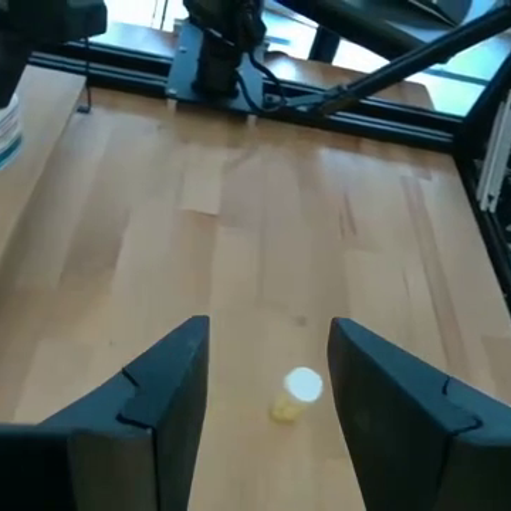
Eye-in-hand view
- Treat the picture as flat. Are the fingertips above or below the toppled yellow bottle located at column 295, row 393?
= above
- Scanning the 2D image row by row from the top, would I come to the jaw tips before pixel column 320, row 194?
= no
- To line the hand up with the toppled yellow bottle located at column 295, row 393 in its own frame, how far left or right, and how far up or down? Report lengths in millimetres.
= 38 right and 153 down
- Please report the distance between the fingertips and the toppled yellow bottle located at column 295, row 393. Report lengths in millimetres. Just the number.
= 246
